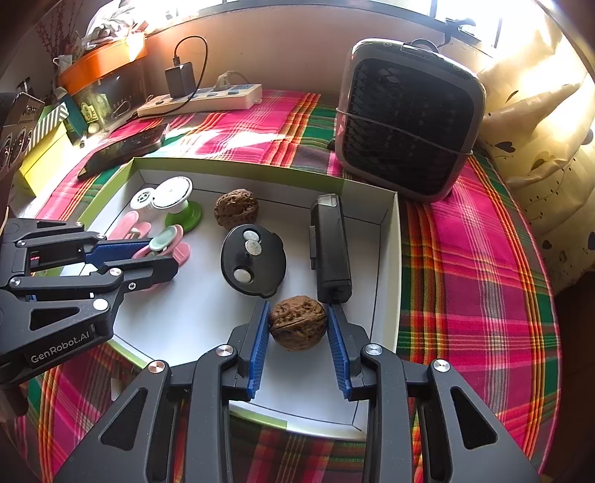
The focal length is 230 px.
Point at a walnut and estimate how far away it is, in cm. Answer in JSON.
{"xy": [298, 319], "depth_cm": 10.4}
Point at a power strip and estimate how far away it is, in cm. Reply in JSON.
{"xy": [242, 96], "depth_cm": 28.6}
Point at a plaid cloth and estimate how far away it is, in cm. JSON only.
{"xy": [476, 297], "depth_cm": 13.6}
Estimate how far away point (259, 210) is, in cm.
17.2
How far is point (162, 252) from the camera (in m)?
0.129
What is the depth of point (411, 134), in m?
0.138
